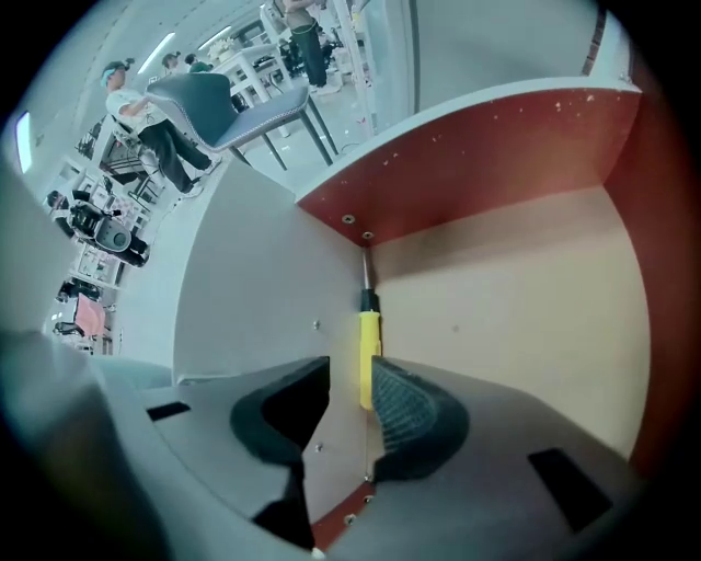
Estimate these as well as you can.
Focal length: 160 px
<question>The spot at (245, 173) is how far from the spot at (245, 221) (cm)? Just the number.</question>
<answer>3.8</answer>
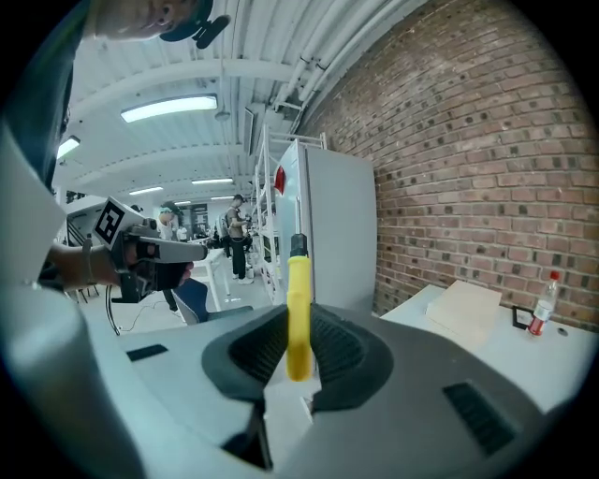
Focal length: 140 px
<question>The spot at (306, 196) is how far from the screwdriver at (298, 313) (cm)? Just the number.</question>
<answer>60.8</answer>
